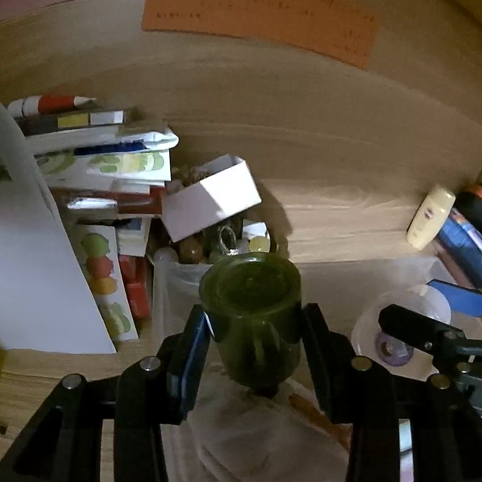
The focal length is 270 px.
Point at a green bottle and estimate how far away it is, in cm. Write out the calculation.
Location: (250, 293)
Edge pixels: (210, 324), (300, 323)
Size in the image = √((300 − 210)² + (324 − 323)²) = 90 px
Actual size ≈ 3.6 cm
Distance = focal length × actual size / size in the image = 270 × 3.6 / 90 = 10.8 cm
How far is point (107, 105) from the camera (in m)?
0.18
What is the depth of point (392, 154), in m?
0.29
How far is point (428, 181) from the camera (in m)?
0.34
